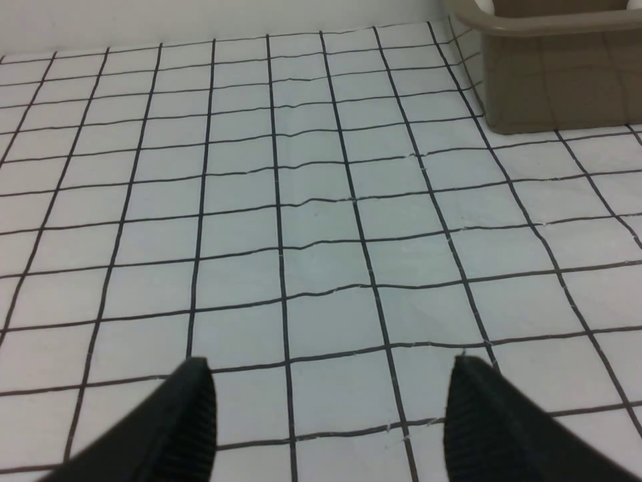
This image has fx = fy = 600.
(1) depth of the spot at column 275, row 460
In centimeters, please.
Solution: 24.8 cm
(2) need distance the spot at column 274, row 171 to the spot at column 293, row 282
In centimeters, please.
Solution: 10.4 cm
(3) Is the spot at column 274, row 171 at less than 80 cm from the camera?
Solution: yes
